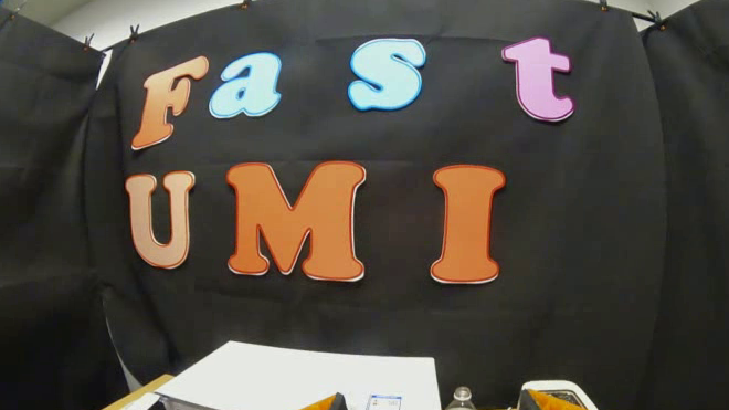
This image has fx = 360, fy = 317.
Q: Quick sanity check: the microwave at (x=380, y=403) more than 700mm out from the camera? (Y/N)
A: N.
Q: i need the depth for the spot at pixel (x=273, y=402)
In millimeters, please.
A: Around 423mm.
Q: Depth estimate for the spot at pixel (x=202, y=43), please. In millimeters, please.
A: Around 958mm.
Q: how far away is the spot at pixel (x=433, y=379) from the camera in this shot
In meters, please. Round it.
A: Around 0.50m.
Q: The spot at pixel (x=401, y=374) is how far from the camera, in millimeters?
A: Around 530mm.
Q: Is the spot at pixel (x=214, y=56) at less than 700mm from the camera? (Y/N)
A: N.
